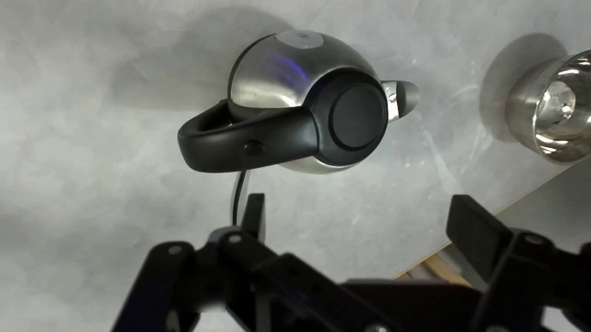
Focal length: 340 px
- Find a round black lid and give the pixel.
- x=357, y=117
- From where this photo was taken, how far away is the point at x=316, y=48? Report lengths in m. A rough figure will do.
- 0.30 metres
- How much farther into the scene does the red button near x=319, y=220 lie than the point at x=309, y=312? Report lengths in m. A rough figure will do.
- red button not visible
- Where in the image do you see the spout, and how far from the camera (in m)?
- x=408, y=99, 0.32 metres
